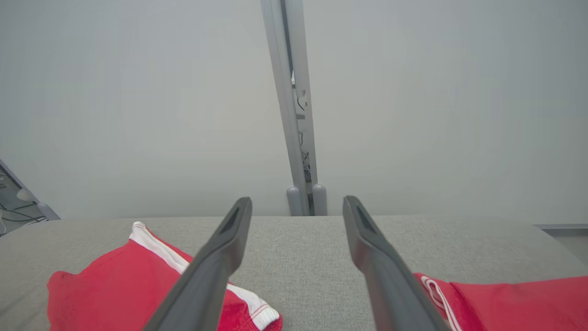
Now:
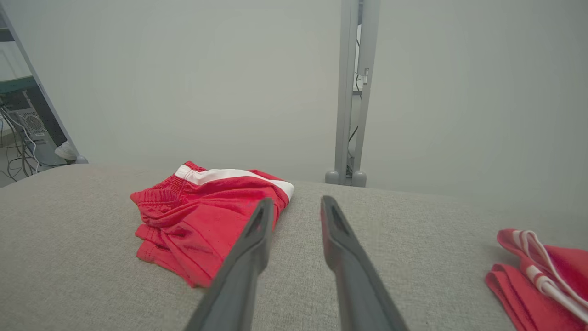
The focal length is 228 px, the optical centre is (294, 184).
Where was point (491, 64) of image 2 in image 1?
[422, 73]
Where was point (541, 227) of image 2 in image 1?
[462, 252]
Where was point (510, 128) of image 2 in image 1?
[449, 130]
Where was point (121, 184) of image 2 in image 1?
[70, 250]
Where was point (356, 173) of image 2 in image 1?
[315, 186]
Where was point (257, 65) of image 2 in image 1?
[196, 97]
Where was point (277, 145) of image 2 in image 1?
[234, 170]
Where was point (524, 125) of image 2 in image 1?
[462, 126]
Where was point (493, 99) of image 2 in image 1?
[429, 106]
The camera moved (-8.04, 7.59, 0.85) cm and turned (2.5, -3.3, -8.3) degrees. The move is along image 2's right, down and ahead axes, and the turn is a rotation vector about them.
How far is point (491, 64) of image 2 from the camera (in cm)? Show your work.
Same point in image 1: (422, 73)
Lens distortion: too large to triangulate
Depth by eye ≈ 43.5 cm
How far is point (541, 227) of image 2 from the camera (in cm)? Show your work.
Same point in image 1: (462, 252)
Lens distortion: too large to triangulate
Depth by eye ≈ 25.4 cm
